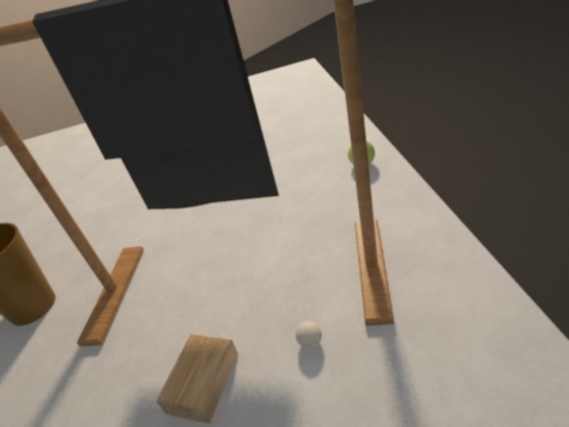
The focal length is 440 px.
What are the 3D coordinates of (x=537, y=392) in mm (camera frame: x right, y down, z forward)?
(219, 155, 377)

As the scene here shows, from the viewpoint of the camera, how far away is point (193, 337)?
0.462m

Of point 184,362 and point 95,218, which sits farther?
point 95,218

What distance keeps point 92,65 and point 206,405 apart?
0.319m

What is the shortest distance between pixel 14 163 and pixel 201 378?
2.654 feet

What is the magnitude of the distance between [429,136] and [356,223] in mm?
2032

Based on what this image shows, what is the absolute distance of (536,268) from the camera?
160.2 cm

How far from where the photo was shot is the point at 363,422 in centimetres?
38.7

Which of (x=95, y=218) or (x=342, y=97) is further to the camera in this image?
(x=342, y=97)

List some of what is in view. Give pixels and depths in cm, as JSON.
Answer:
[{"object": "ball", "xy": [308, 334], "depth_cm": 44.0}, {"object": "block", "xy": [198, 378], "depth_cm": 42.2}]

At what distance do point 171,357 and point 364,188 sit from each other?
0.281 metres

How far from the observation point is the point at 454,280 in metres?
0.486

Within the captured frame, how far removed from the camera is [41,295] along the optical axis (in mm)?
564

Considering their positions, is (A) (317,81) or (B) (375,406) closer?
(B) (375,406)

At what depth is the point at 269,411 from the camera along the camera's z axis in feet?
1.351

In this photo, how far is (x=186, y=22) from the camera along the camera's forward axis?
34.2cm

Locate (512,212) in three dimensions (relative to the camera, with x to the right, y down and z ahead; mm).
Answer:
(967, -6, 1847)

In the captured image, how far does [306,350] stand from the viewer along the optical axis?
1.494 ft
